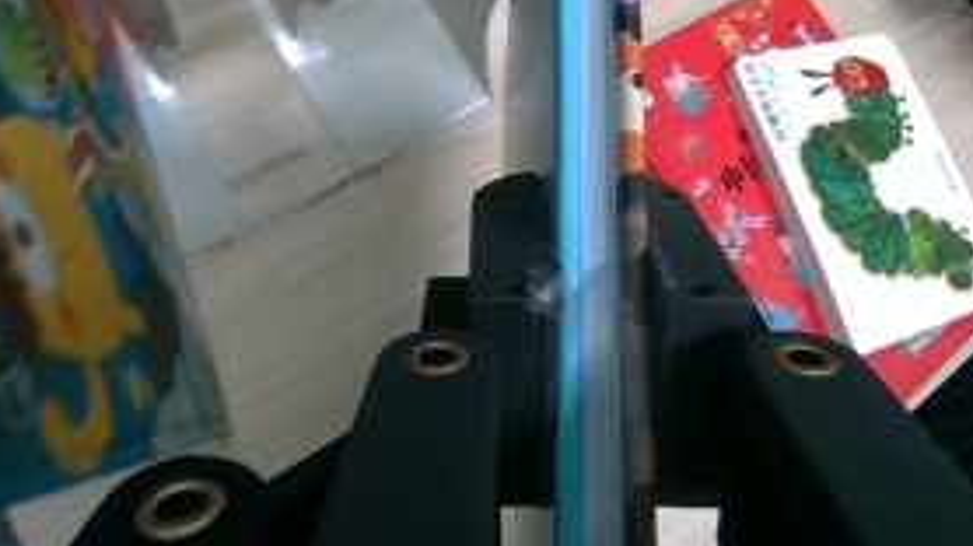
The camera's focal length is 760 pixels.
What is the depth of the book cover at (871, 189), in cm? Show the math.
Real span ≈ 17.4 cm
Edges: (815, 51), (927, 326)
Apparent span = √((927 - 815)² + (326 - 51)²) = 297 px
Depth = focal length × real span / apparent span = 760 × 17.4 / 297 = 44.5 cm
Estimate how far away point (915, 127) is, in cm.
46.9
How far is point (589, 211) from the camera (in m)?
0.084
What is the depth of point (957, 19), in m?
0.548
